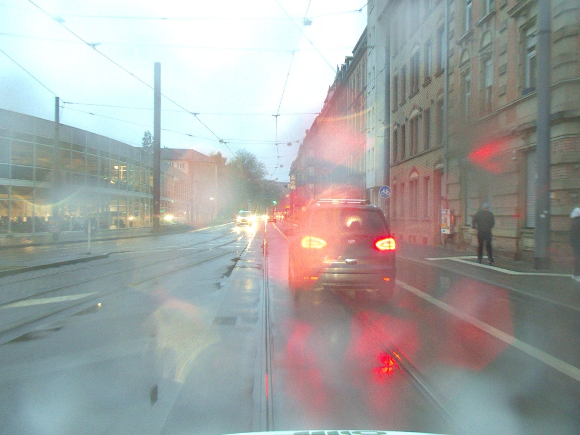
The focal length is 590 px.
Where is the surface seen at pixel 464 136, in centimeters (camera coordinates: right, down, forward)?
(728, -321, 2410)

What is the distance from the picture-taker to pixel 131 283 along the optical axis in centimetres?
1244

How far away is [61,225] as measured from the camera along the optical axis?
3414 centimetres

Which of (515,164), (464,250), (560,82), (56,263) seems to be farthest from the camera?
(464,250)

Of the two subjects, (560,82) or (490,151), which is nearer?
(560,82)

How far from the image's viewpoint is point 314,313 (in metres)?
9.40

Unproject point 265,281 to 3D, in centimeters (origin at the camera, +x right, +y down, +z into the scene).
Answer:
(-39, 100, 957)

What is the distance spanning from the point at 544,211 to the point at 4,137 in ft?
103

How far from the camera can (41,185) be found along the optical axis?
124 feet

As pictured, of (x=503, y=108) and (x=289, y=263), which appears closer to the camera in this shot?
(x=289, y=263)

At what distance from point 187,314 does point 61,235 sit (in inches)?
1097

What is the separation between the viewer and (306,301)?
31.6 ft

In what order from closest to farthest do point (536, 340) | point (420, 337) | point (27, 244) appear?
1. point (536, 340)
2. point (420, 337)
3. point (27, 244)

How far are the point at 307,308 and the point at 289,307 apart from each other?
31 cm

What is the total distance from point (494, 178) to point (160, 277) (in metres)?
13.4

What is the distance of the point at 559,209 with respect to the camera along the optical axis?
15.8 metres

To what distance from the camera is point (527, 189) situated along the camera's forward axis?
17.9 meters

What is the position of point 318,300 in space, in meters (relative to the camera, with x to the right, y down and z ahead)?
(0.47, 1.29, 9.52)

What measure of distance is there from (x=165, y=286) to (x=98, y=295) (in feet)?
6.51

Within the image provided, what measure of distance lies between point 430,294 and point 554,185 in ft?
22.8

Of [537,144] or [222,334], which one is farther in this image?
[537,144]

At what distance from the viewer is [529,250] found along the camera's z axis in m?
18.1

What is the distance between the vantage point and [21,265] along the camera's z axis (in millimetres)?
16062
